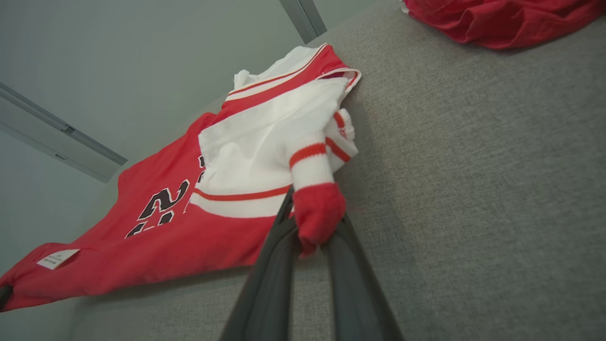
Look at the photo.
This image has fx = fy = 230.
Question: I need the actual distance from the point at (458, 319) to the point at (542, 49), not the on-screen one. In inches, please. Digits only.
Answer: 6.3

Question: How far does the camera sit from the point at (154, 284)? In inches, please. Digits only.
Answer: 8.3

Question: From where the camera stands, is the point at (503, 219) or the point at (542, 49) closer?
Answer: point at (503, 219)

Question: Where along the depth axis is the point at (69, 203), counting from the camera? In inches, please. Digits only.
Answer: 30.0

Question: Guess how far the point at (450, 67) is from the lens. In inches, please. Digits only.
Answer: 6.3

Question: distance camera the point at (372, 23)
In inches, please. Digits only.
Answer: 9.9

